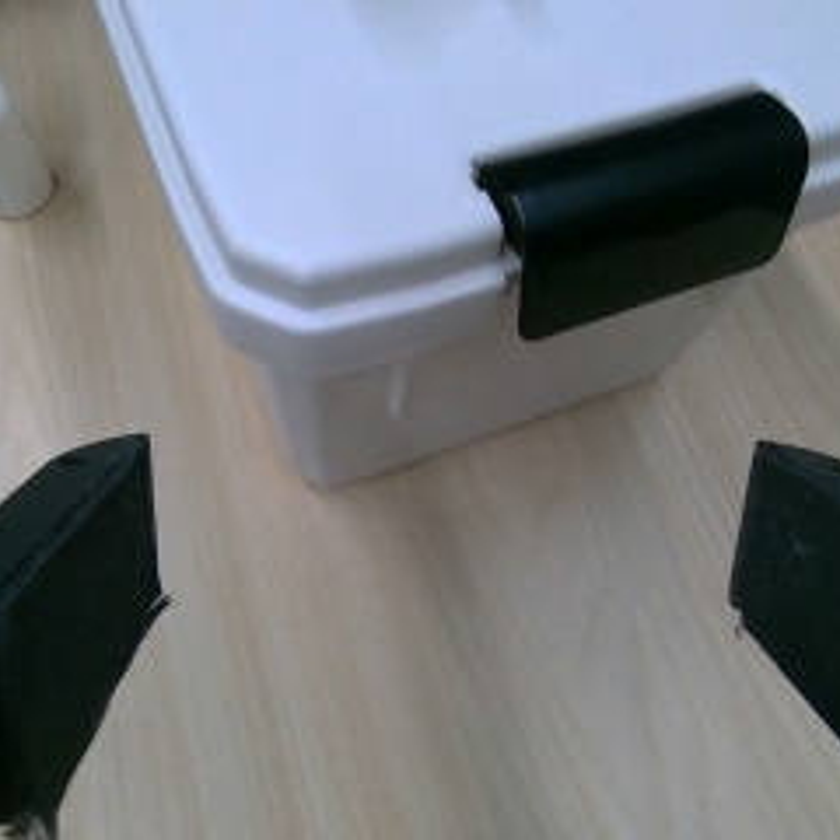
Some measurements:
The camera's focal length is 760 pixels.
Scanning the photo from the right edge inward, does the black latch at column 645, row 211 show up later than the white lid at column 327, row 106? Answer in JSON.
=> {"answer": "no"}
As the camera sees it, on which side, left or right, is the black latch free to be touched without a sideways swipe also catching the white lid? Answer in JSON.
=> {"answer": "right"}
